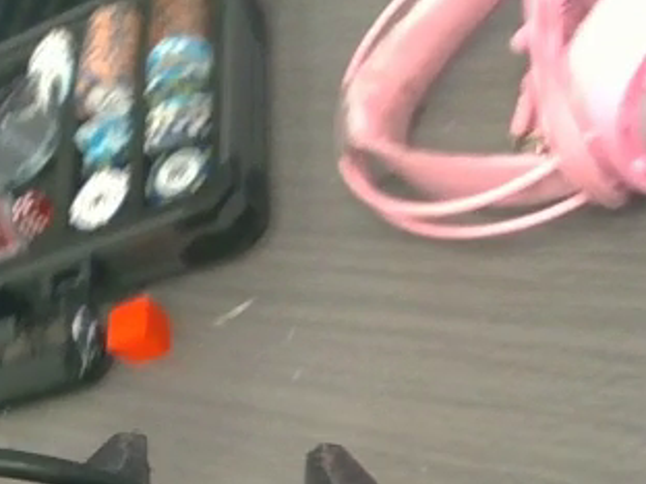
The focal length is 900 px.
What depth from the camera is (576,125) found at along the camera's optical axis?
37.5cm

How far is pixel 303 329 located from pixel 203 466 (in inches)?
3.42

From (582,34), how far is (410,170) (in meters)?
0.101

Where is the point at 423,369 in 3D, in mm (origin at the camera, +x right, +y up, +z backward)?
(46, -61, -424)

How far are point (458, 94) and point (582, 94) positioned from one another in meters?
0.144

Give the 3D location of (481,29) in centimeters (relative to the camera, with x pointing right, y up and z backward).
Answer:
(8.7, 11.7, -53.2)

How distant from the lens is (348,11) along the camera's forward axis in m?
0.593

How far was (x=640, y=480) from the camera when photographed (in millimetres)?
356

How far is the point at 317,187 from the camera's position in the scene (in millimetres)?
519

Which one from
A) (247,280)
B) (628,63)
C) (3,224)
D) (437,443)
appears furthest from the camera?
(3,224)

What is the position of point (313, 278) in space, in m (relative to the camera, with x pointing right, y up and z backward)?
(-0.006, -0.020, -0.482)

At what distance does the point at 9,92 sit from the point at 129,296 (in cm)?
19.1

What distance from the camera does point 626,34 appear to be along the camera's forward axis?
0.365 meters

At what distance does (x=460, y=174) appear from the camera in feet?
1.369

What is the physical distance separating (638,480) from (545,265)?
0.367 feet

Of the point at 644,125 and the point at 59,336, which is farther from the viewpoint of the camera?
the point at 59,336

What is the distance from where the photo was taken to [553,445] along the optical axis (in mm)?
378

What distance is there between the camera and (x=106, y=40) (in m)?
0.573

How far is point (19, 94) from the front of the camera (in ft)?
1.973

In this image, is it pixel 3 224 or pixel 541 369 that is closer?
pixel 541 369

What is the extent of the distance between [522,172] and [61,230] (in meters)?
0.264

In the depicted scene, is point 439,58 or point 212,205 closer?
point 212,205

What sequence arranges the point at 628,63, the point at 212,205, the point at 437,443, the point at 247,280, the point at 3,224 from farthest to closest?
the point at 3,224
the point at 247,280
the point at 212,205
the point at 437,443
the point at 628,63
